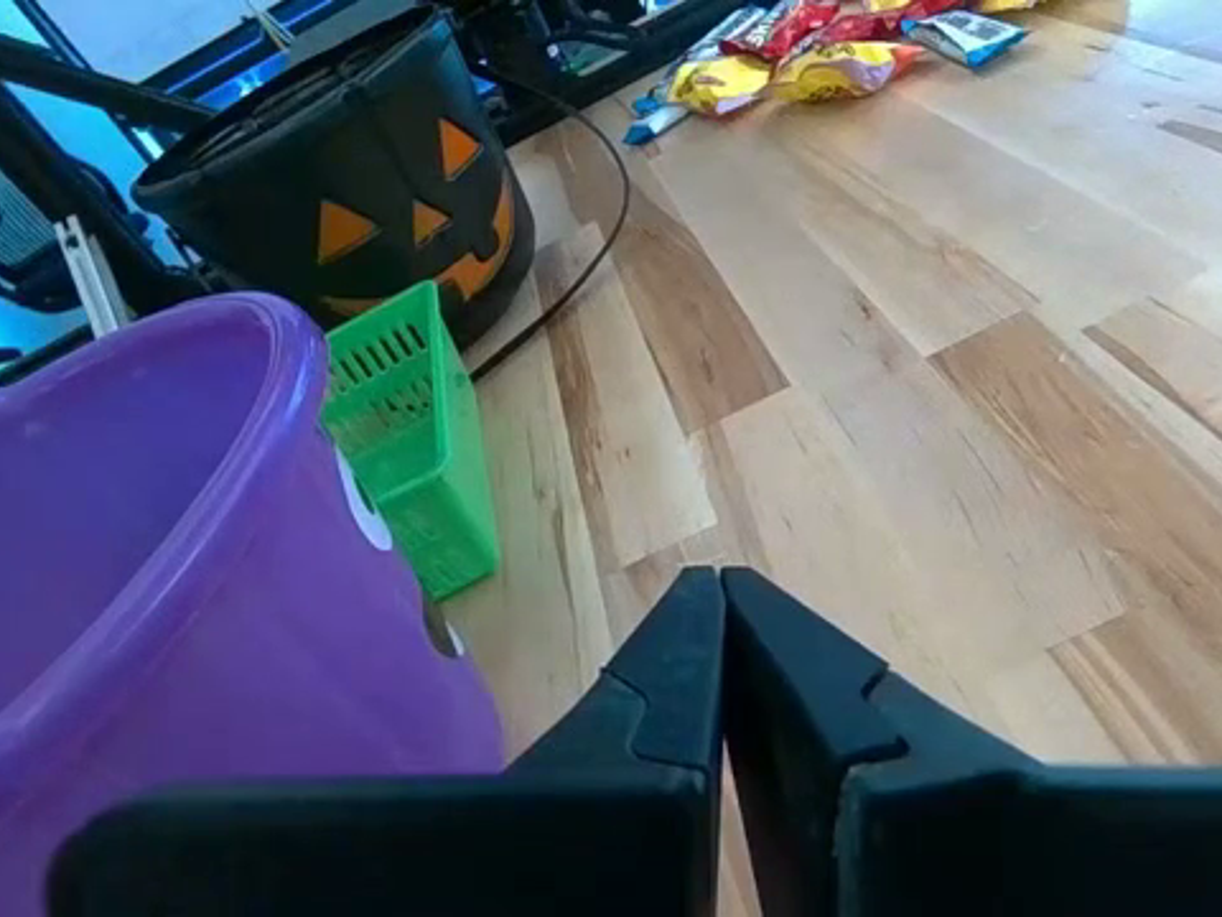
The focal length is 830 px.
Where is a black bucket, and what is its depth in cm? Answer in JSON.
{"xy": [339, 189], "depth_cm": 35.5}
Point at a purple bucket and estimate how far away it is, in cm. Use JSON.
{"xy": [108, 691], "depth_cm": 11.0}
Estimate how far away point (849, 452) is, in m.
0.27
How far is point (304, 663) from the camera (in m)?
0.14
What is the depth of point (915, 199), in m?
0.36
